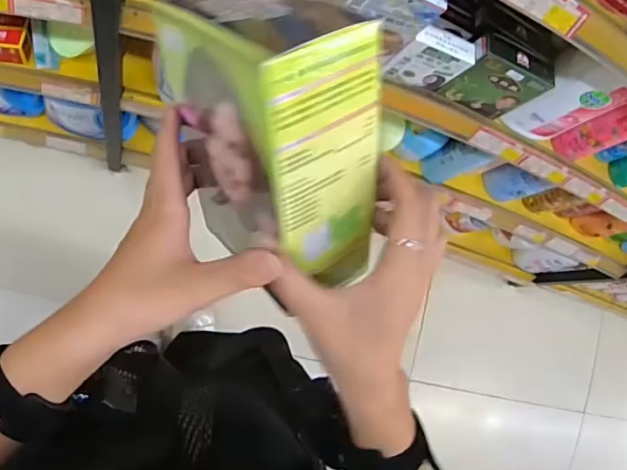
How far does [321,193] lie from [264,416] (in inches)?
9.55

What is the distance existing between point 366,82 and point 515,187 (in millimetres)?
734

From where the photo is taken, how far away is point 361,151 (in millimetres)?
267

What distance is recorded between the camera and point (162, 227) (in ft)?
0.87

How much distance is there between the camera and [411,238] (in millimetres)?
276

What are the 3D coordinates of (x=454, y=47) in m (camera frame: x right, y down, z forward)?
(0.160, -0.197, 0.540)

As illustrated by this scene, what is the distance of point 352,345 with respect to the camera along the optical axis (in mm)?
279

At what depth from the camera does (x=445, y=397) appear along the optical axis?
4.826ft

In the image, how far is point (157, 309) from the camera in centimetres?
25.1

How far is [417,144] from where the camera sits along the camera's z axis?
845mm

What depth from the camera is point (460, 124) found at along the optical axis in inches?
26.73

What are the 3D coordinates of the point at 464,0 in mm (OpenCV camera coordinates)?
(185, -261, 556)

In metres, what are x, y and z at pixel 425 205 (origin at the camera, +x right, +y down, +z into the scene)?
(0.059, -0.016, 0.280)

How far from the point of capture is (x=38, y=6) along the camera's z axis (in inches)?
20.52

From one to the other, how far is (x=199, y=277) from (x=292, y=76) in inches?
4.12
